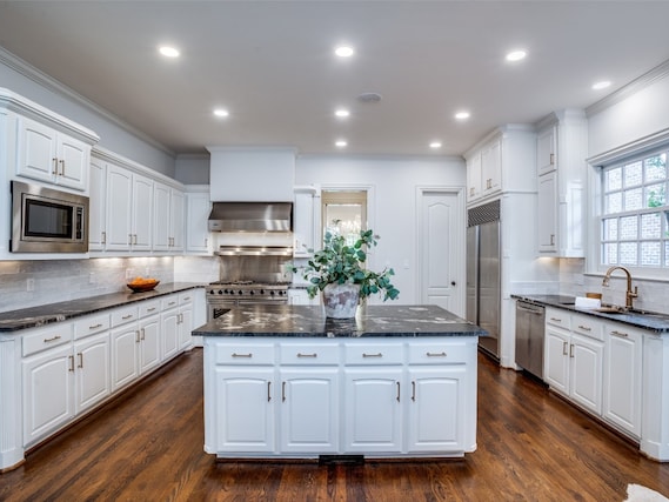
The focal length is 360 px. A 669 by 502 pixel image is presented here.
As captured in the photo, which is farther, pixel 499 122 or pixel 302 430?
pixel 499 122

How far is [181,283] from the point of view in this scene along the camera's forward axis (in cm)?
544

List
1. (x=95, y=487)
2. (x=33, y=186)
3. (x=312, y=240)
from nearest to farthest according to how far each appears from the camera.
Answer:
(x=95, y=487), (x=33, y=186), (x=312, y=240)

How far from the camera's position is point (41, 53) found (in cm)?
288

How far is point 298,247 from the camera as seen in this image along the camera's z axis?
5.39 metres

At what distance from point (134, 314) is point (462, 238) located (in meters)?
4.62

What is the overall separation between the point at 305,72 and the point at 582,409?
380cm

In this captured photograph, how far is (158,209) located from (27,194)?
2.15m

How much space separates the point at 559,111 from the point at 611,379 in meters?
2.72

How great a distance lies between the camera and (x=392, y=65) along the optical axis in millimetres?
2932

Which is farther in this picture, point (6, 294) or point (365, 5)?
point (6, 294)

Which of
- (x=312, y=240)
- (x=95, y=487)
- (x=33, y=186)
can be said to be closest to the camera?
(x=95, y=487)

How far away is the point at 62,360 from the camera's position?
8.98ft

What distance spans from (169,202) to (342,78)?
3.07 metres

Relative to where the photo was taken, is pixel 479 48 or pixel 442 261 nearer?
pixel 479 48

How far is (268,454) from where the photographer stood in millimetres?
2398

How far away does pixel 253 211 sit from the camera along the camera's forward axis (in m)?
5.26

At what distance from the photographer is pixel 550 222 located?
4.08 m

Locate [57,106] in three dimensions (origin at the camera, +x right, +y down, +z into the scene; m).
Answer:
(-2.57, -1.34, 3.44)

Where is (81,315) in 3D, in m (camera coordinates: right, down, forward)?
(-1.99, 0.51, 2.93)

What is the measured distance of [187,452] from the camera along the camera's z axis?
2.58 meters

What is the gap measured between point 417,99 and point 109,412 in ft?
13.3

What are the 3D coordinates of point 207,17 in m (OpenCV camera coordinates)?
(-0.82, -1.51, 2.38)
